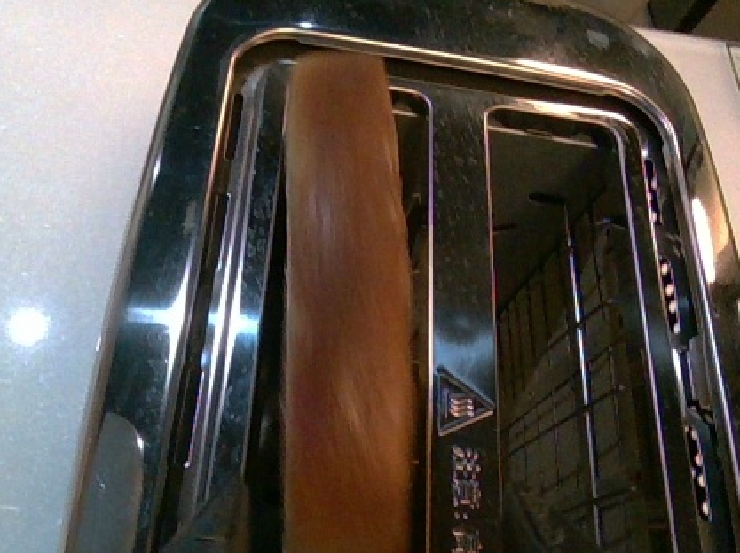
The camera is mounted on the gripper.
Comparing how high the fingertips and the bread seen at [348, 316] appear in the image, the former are lower.
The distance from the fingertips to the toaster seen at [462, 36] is 148 millimeters.
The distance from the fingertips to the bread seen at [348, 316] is 30 millimeters.
